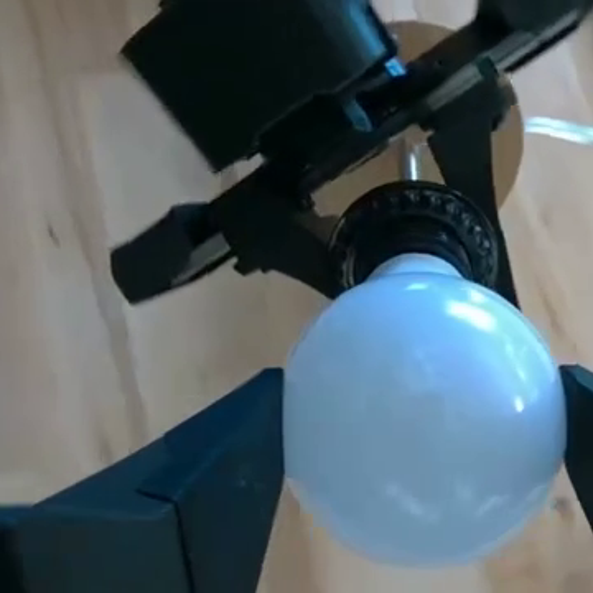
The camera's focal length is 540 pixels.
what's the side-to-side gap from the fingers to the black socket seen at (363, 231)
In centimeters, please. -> 1.5 centimeters left to line up with the black socket seen at (363, 231).
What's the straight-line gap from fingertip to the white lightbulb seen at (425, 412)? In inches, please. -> About 0.7 inches.
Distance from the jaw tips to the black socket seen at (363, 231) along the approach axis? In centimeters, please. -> The black socket seen at (363, 231): 7.2 centimeters.
